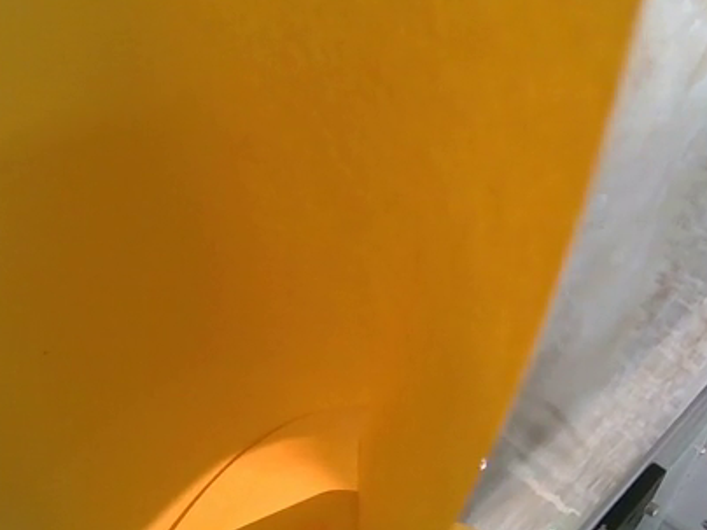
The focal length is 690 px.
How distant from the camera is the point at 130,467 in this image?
8.4 centimetres

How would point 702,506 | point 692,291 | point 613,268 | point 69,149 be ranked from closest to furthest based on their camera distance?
point 69,149 → point 613,268 → point 692,291 → point 702,506

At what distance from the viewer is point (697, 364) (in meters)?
0.394

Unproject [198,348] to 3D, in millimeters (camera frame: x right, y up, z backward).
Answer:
(-19, -10, -85)

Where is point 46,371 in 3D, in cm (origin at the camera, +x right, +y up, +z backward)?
(-3.1, -1.1, -7.0)

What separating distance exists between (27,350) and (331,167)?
0.041 metres

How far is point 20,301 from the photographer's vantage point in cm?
6.4

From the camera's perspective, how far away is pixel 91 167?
0.064 metres

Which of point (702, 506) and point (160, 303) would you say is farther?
point (702, 506)

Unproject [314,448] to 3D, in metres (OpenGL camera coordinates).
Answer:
(-0.006, -0.030, -0.110)

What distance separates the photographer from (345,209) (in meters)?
0.092

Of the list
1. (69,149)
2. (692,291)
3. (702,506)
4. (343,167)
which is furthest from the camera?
(702,506)

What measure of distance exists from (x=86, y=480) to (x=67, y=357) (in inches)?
0.69

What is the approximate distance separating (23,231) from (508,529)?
228mm

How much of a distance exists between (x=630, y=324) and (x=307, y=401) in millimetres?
165

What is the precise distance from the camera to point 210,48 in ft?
0.221

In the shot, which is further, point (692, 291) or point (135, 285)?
point (692, 291)

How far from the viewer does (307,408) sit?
0.105m

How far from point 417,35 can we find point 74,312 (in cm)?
5.1

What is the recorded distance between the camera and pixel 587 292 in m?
0.182

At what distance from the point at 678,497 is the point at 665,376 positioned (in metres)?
0.482

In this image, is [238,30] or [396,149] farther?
[396,149]

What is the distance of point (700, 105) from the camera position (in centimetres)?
17.8
